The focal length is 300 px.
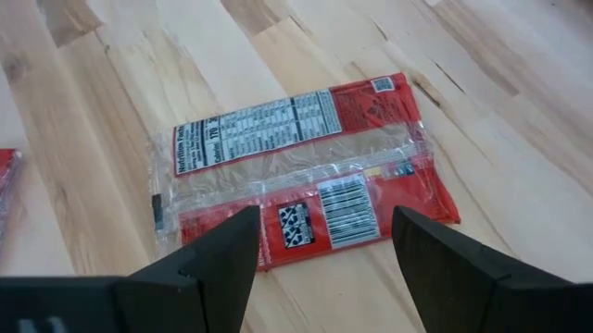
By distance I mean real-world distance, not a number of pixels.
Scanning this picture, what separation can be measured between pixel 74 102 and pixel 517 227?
0.314 metres

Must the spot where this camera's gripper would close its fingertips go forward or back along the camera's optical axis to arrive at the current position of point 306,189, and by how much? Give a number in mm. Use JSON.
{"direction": "forward", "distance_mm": 69}

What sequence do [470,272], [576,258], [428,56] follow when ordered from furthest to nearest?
[428,56] > [576,258] > [470,272]

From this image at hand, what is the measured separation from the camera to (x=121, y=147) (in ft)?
0.682

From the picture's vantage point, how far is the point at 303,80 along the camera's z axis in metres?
0.215

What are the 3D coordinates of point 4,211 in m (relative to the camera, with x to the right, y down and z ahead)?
(-0.197, 0.029, 0.198)

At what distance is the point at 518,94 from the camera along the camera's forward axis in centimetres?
20.2

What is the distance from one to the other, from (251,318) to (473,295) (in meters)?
0.138

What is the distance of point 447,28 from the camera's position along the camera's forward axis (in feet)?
0.728

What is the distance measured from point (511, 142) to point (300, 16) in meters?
0.176

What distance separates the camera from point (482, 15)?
0.224 meters

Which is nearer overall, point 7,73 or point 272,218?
point 272,218

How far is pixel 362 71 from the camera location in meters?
0.214

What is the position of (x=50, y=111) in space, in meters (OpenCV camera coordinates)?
(-0.186, -0.043, 0.221)

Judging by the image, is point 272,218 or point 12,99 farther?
point 12,99

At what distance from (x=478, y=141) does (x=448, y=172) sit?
31 millimetres

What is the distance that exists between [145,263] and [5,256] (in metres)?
0.094

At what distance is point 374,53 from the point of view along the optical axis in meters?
0.218

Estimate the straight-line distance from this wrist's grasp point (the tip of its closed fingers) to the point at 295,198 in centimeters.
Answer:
6.9

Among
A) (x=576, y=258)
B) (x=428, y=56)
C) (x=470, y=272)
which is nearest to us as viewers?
(x=470, y=272)

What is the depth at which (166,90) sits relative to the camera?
0.220m

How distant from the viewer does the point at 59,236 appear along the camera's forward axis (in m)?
0.191

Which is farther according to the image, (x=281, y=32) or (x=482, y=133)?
(x=281, y=32)

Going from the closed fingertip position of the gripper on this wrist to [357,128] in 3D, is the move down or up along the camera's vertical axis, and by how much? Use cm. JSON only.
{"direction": "up", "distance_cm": 4.4}

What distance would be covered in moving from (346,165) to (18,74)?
265mm

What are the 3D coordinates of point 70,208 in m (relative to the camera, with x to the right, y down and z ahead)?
(-0.152, 0.027, 0.197)

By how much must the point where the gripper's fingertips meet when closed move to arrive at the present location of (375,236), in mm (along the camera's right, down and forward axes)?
(34, 20, 61)
